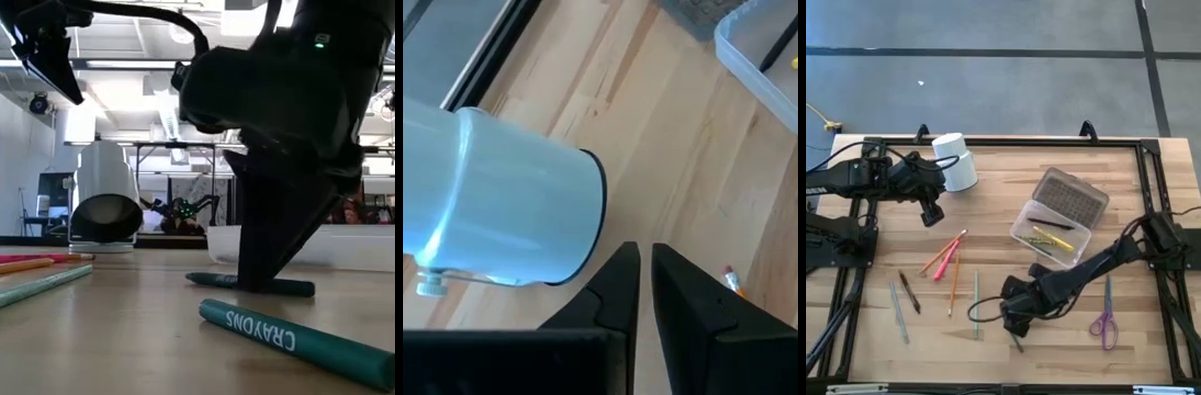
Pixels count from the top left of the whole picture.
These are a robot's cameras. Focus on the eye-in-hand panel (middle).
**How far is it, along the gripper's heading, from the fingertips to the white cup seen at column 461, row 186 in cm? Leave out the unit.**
8.5

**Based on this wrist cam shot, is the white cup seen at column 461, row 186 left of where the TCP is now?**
yes

